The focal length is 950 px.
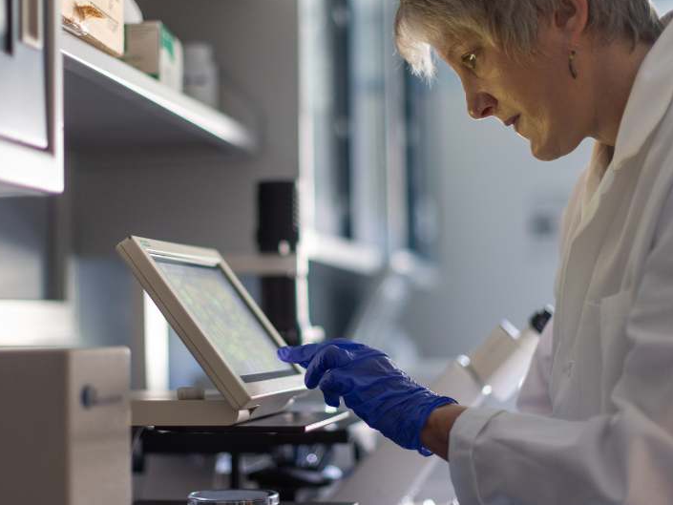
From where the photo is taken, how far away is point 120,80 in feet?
4.53

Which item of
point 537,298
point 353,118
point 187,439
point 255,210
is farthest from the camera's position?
point 537,298

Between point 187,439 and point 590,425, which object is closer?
point 590,425

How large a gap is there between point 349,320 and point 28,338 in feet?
7.58

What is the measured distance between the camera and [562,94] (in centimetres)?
126

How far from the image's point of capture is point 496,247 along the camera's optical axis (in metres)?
5.25

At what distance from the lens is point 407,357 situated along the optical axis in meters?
4.73

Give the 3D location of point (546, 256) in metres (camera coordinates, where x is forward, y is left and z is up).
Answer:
(5.16, -1.15, -0.02)

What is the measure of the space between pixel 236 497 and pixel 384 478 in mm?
442

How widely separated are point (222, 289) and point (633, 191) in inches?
23.8

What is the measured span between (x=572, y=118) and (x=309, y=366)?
49cm

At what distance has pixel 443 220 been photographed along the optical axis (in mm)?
5345

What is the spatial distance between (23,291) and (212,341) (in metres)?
0.79

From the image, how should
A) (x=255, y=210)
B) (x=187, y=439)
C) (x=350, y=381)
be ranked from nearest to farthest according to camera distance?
1. (x=350, y=381)
2. (x=187, y=439)
3. (x=255, y=210)

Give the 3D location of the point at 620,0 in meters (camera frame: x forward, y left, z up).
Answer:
(1.22, -0.37, 0.33)

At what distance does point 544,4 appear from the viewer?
1213mm

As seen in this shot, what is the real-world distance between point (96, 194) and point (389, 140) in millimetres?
1981

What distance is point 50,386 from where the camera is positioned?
0.78m

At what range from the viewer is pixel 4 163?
92 cm

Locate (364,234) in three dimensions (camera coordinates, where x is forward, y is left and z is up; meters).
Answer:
(3.47, -0.10, 0.07)

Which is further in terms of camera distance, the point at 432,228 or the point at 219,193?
the point at 432,228

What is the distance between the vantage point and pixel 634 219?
1142mm

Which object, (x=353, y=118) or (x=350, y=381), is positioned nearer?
(x=350, y=381)
